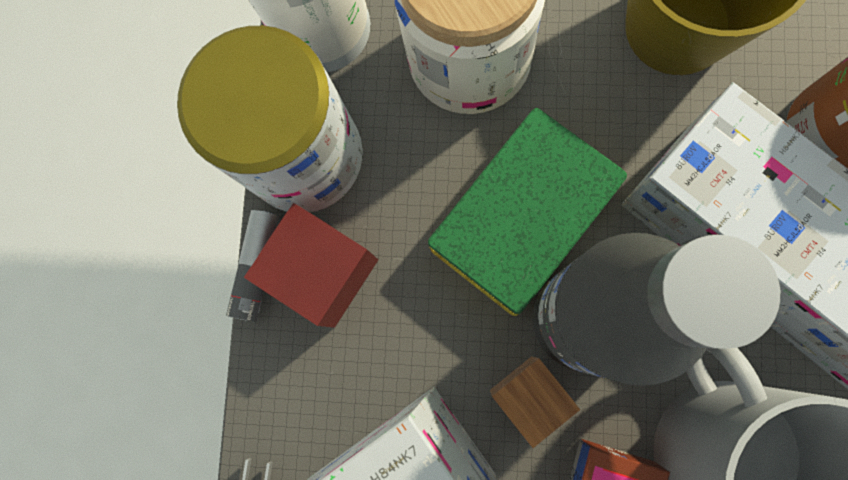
Estimate how far the cube @ (311, 267) lies from the sponge @ (526, 211) in the physical scene. In centimeters, please. about 12.3 cm
Estimate how far the mug @ (727, 422) lies from the spot at (234, 220) in the physical scene. In centimeters, please. about 115.2 cm
Estimate how far the spot at (701, 187) lies from the can @ (270, 118) in the physical scene. In centimeters, please. about 21.3 cm
Estimate how far the spot at (513, 87) lies from the spot at (598, 156) in the physical scene. In centimeters, please. about 6.5 cm
Estimate how far the spot at (730, 146) lies from the spot at (198, 349) in the physical scene. In centimeters, please. about 114.9 cm
Please tell me the depth of the can @ (270, 118) as seen from the camera. In centimeters, please. about 32.7 cm
depth from camera for the spot at (678, 75)
In centimeters, please. about 42.9 cm
